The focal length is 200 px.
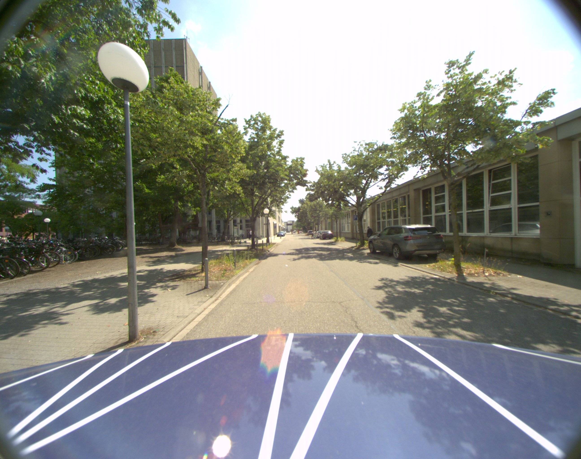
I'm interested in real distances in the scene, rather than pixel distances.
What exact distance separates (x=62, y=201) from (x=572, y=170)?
133 ft

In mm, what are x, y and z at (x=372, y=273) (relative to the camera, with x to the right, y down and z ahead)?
(3015, 1568, 7570)

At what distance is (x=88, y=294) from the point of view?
5.39 metres

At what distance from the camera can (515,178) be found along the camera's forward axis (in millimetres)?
8204

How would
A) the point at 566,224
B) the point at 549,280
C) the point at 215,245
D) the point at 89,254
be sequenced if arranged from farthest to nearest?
the point at 215,245 → the point at 89,254 → the point at 566,224 → the point at 549,280

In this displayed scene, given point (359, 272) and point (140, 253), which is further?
point (140, 253)

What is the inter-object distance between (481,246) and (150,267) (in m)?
15.3

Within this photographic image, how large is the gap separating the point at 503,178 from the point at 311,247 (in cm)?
1360

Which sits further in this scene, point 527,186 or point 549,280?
point 527,186

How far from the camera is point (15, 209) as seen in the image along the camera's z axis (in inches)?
1798

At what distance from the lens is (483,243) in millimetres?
9508

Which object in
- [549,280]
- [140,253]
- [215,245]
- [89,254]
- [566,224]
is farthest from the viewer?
[215,245]

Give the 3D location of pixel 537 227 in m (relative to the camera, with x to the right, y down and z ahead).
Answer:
(9.02, -0.15, 7.48)

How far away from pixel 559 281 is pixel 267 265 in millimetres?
9946

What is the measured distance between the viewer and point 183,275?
7695 millimetres

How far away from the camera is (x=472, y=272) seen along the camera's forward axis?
6852mm

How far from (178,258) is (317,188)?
11.2 meters

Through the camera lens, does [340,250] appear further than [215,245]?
No

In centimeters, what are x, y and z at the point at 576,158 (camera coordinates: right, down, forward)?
(894, -230, 639)

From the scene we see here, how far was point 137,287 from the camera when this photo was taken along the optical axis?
607cm

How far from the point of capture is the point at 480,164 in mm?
4726

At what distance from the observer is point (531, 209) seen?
25.2ft

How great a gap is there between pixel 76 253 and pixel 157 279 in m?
7.77
